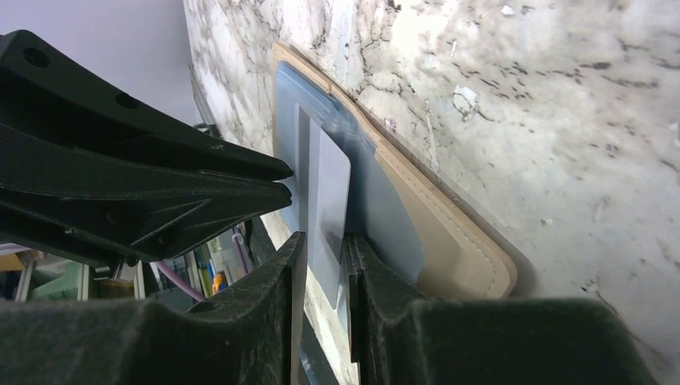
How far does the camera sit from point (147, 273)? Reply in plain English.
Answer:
Close to 232cm.
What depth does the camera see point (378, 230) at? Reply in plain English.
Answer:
Its depth is about 13cm.
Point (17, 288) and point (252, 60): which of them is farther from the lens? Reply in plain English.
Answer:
Point (17, 288) is farther.
